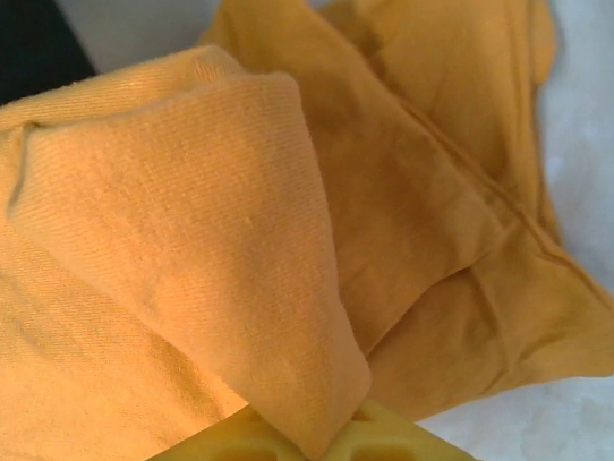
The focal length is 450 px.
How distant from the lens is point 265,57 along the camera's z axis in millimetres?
163

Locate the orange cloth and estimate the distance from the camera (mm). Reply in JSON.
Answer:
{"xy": [188, 202], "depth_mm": 61}

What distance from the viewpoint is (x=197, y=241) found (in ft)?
0.203

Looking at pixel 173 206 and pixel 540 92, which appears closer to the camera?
pixel 173 206

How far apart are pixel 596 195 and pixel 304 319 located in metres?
0.183

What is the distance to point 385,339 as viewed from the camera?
0.184m

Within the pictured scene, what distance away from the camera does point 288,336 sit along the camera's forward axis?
0.217 ft

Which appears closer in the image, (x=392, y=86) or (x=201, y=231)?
(x=201, y=231)

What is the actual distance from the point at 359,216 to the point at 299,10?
7.7 centimetres

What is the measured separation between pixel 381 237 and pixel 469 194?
0.039 metres

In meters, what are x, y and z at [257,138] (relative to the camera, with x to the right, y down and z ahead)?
(-0.007, -0.012, 0.061)

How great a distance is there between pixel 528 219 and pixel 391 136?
0.068 m

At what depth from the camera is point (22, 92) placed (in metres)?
0.117

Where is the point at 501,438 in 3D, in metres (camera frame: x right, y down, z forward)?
(0.097, 0.104, 0.215)

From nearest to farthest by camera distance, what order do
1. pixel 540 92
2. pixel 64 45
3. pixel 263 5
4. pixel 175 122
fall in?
1. pixel 175 122
2. pixel 64 45
3. pixel 263 5
4. pixel 540 92

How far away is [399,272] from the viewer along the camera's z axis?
177mm

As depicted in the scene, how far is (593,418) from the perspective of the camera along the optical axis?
0.714ft

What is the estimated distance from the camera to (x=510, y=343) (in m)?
0.189
